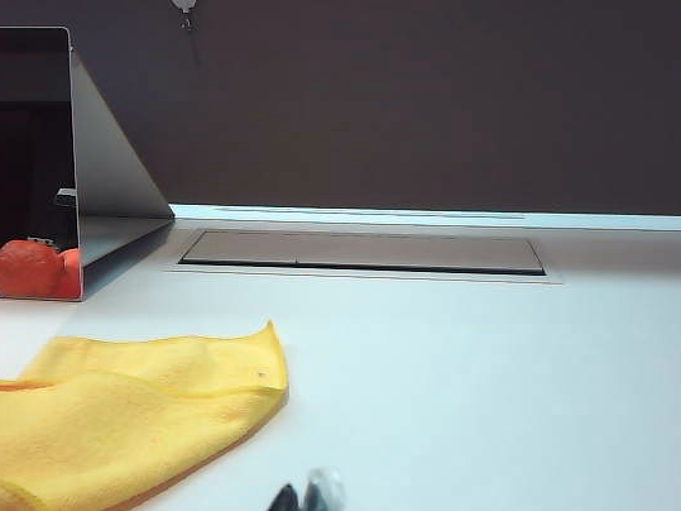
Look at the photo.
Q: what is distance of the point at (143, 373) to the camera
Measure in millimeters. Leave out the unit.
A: 394
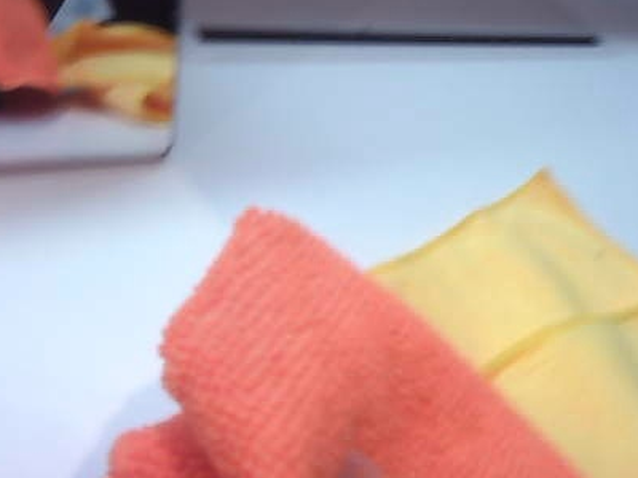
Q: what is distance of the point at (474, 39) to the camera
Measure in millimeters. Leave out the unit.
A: 509
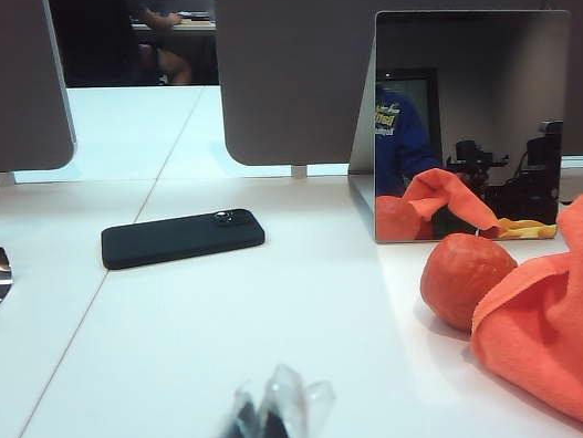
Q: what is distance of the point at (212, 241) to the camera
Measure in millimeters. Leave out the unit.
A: 517
